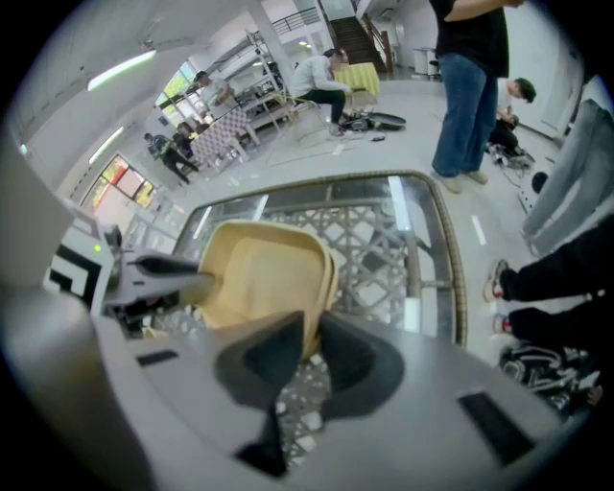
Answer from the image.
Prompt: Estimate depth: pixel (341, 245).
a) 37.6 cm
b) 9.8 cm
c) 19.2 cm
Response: c

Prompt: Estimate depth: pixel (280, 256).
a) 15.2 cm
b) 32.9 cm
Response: a

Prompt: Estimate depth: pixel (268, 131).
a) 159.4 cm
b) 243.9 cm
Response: b

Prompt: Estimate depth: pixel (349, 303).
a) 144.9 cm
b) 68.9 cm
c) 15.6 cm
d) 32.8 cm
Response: c

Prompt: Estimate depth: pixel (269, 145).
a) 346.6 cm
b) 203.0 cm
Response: b

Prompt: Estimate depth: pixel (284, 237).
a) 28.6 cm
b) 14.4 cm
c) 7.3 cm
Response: b

